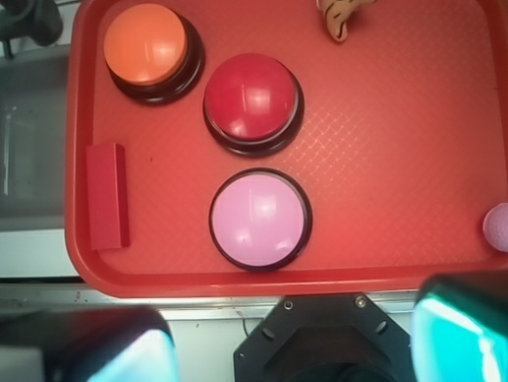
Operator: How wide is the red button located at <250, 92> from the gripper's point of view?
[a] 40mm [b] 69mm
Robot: b
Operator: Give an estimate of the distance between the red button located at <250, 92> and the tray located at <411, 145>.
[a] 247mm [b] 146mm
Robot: b
